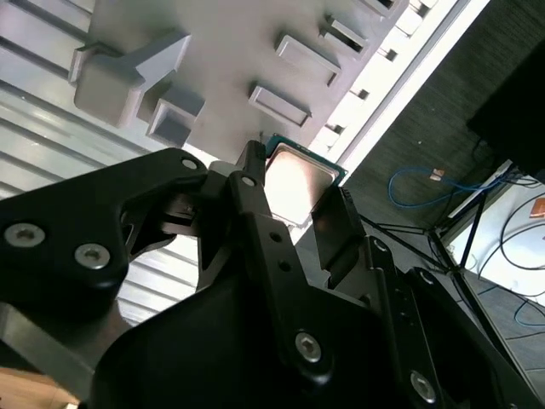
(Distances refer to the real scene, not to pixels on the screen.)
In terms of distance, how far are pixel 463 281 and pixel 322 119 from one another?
1021 mm

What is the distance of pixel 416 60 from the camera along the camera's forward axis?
296 mm

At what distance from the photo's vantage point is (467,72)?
3.600 ft

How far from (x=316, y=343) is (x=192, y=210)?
0.062m

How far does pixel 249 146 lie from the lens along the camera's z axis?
0.142 m

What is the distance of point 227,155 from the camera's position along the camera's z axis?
343 mm

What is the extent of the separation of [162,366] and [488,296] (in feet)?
6.720

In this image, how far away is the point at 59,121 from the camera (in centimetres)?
33.1

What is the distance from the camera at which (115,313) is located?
0.221 ft

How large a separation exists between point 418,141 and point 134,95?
4.093 ft

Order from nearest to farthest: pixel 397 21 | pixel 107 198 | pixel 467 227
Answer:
pixel 107 198 → pixel 397 21 → pixel 467 227

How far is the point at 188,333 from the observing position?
62 millimetres

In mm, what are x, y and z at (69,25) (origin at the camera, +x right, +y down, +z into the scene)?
(-173, -151, 285)

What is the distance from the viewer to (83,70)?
6.50 inches

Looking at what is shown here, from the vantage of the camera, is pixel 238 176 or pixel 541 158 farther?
pixel 541 158

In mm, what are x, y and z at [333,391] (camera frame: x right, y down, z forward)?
(12, 36, 63)
